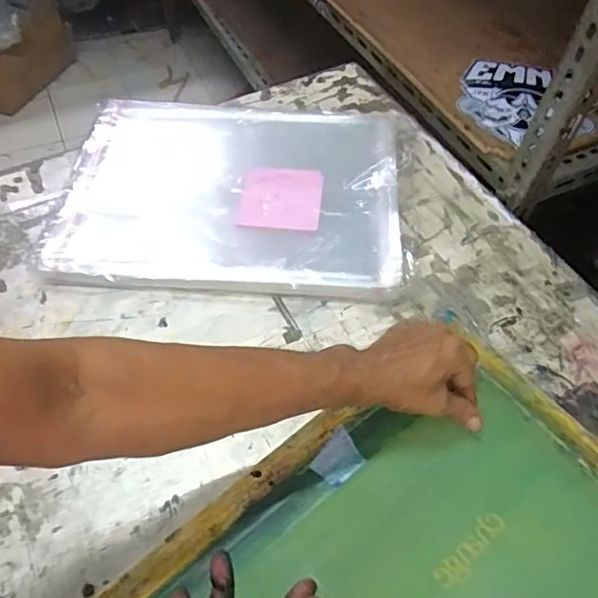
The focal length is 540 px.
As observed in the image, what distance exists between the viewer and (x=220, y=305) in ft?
2.092

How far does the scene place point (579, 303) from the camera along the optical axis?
0.633 meters

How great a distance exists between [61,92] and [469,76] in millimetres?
1890

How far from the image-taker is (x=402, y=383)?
1.483ft

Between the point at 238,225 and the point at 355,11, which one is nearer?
the point at 238,225

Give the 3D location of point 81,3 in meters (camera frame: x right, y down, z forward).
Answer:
(-0.981, -1.335, 2.433)

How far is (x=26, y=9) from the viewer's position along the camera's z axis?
1.873 metres

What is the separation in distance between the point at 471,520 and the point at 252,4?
143.3 centimetres

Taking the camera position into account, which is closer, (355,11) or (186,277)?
(186,277)

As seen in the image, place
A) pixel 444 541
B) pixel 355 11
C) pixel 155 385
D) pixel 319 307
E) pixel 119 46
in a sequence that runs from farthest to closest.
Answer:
1. pixel 119 46
2. pixel 355 11
3. pixel 319 307
4. pixel 444 541
5. pixel 155 385

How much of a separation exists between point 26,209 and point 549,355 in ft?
2.200

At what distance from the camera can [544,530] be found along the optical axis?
453 millimetres

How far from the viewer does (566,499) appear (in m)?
0.469

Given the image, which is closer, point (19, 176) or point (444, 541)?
point (444, 541)

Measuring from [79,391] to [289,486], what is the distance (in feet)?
0.731

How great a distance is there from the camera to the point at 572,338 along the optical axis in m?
0.604

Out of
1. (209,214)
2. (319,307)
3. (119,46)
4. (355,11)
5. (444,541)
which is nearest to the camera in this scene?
(444,541)

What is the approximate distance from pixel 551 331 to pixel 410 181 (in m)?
0.272

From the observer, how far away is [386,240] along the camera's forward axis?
648mm

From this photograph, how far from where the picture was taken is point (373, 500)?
473 millimetres

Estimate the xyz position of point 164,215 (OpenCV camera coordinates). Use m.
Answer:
(-0.174, -0.108, 0.698)

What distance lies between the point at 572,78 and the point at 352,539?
0.516m

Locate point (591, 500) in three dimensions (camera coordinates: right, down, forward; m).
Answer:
(0.254, 0.175, 0.468)
